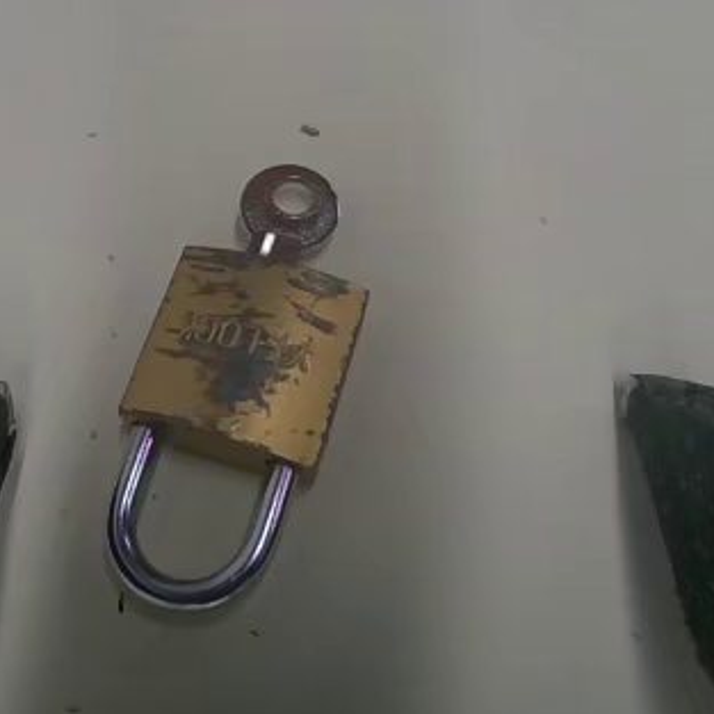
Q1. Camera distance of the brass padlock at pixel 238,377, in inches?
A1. 3.9 in.

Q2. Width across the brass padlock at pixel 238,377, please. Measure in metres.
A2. 0.023 m.

